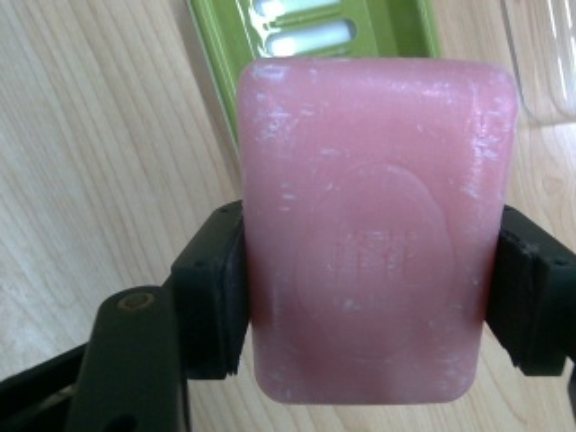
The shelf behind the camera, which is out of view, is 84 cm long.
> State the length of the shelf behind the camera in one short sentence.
The shelf behind the camera is 84 cm long.
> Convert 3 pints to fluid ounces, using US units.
48 US fluid ounces
> Does the pink soap bar seen at (373, 224) fit in 23 mm of space side to side? (Y/N)
N.
> How long is the pink soap bar seen at (373, 224) please (millimeters)? Number only.
67
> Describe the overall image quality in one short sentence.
The image is slightly soft and grainy, but the main objects are easy to make out.
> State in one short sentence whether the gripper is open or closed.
The gripper is closed on an object, with its jaws held apart by it.
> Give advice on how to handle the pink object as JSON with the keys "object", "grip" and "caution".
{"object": "pink soap bar", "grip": "hold it firmly but gently by its two opposite sides", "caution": "it may be slippery if wet and can dent if squeezed too hard"}
